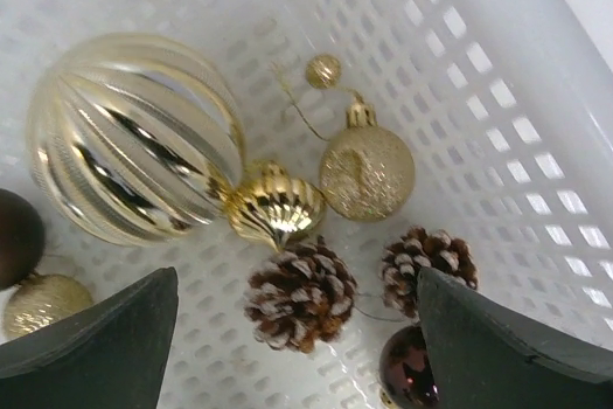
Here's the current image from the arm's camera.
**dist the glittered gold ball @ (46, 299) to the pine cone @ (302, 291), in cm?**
11.4

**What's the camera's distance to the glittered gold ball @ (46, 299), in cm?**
19.6

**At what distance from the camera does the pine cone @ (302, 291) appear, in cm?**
17.0

